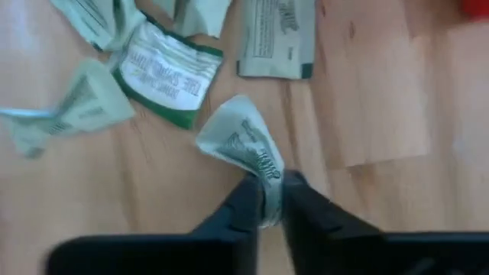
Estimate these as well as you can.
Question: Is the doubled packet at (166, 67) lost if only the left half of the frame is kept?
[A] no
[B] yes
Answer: A

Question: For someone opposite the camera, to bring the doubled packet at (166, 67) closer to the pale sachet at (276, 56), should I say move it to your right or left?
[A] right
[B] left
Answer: B

